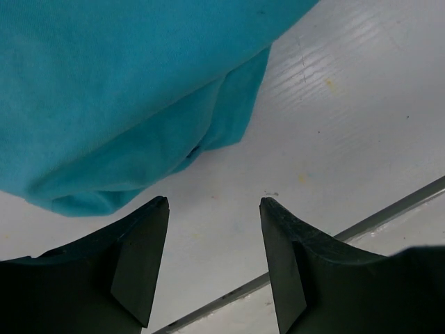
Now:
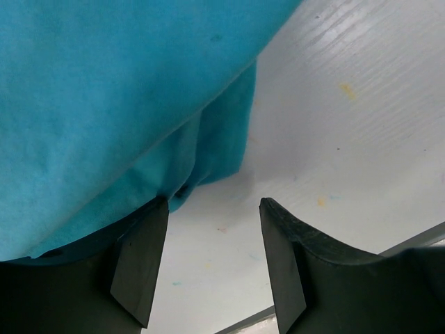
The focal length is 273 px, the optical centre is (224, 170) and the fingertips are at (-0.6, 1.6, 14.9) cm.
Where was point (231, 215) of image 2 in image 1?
[224, 184]
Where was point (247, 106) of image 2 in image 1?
[257, 85]
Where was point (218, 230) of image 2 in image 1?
[212, 198]
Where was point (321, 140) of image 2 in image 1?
[307, 123]
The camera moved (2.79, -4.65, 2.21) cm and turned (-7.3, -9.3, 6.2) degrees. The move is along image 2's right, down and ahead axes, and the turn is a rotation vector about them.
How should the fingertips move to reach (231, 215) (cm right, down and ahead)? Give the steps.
In image 1: (224, 184)
Lens distortion: small
Corrected for the turn = (224, 184) rotated by (7.3, 9.3, -6.2) degrees = (268, 147)
Shift in y = 147 − 215 = -68 px
Pixels from centre = 147 − 170 = -23 px
Depth = (focal length × move down − pixels from centre × move ahead) ÷ shift = (273 × (-4.65) − (-23) × 2.21) ÷ (-68) = (-1269.45 − (-50.83)) ÷ (-68) = -1218.62 ÷ (-68) = 17.9 cm
Right of the camera = (x − centre x) × depth ÷ focal length = (231 − 224) × 17.9 ÷ 273 = 0.5 cm
Down from the camera = (y − centre y) × depth ÷ focal length = (215 − 170) × 17.9 ÷ 273 = 3.0 cm
Offset = (right, down, depth) − fingertips = (0.5, 3.0, 17.9) − (-0.6, 1.6, 14.9) = (1.1, 1.4, 3.0) cm
Between the fingers? no
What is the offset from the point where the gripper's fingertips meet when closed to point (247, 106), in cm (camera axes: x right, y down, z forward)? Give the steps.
In image 1: (257, 85)
Lens distortion: small
Corrected for the turn = (257, 85) rotated by (7.3, 9.3, -6.2) degrees = (294, 36)
Shift in y = 36 − 106 = -70 px
Pixels from centre = 36 − 170 = -134 px
Depth = (focal length × move down − pixels from centre × move ahead) ÷ shift = (273 × (-4.65) − (-134) × 2.21) ÷ (-70) = (-1269.45 − (-296.14)) ÷ (-70) = -973.31 ÷ (-70) = 13.9 cm
Right of the camera = (x − centre x) × depth ÷ focal length = (247 − 224) × 13.9 ÷ 273 = 1.2 cm
Down from the camera = (y − centre y) × depth ÷ focal length = (106 − 170) × 13.9 ÷ 273 = -3.3 cm
Offset = (right, down, depth) − fingertips = (1.2, -3.3, 13.9) − (-0.6, 1.6, 14.9) = (1.8, -4.9, -1.0) cm
Between the fingers? no
